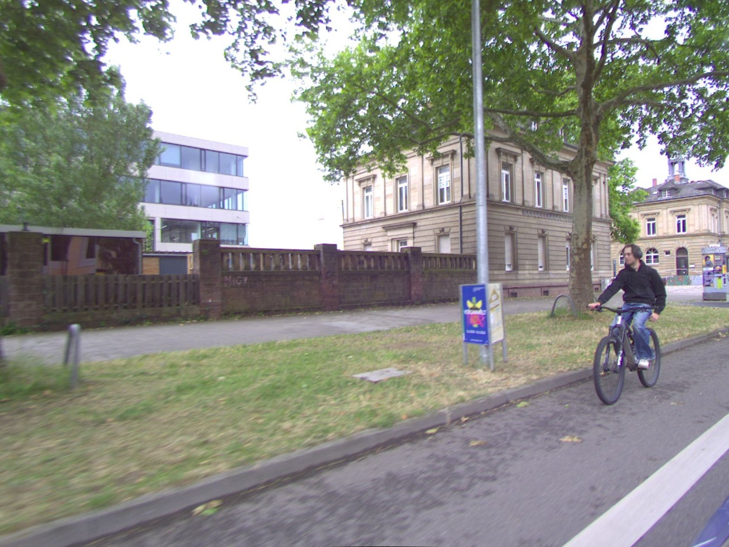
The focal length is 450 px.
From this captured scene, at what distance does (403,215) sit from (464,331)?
72.4ft

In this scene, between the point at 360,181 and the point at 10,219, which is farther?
the point at 360,181

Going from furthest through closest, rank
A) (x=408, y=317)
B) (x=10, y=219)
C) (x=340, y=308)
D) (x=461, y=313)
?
(x=10, y=219)
(x=340, y=308)
(x=408, y=317)
(x=461, y=313)

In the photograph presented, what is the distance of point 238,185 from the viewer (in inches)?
2029

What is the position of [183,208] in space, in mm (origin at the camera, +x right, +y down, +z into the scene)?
(-18705, -6446, 47923)

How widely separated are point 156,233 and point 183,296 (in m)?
35.4

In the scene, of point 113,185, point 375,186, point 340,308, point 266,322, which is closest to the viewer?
point 266,322

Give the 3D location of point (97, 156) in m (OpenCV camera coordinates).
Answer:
(-12.72, -5.41, 22.19)

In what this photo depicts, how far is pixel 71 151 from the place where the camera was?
23.1 m

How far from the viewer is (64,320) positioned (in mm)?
12622

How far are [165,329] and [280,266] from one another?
5161 millimetres

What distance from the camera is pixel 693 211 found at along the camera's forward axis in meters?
51.9

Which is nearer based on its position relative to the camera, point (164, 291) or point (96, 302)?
point (96, 302)

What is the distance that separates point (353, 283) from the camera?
18671 millimetres

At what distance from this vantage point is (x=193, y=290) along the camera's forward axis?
48.5ft

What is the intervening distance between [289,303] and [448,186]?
45.1ft

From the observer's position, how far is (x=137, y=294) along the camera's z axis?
13739mm

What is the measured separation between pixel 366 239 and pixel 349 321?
1788 cm

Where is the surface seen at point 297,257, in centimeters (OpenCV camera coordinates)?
(-251, -57, 1732)

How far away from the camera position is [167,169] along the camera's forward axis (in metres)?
47.0

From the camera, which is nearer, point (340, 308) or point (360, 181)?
point (340, 308)

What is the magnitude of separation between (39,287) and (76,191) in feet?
53.5

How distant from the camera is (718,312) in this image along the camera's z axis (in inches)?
594
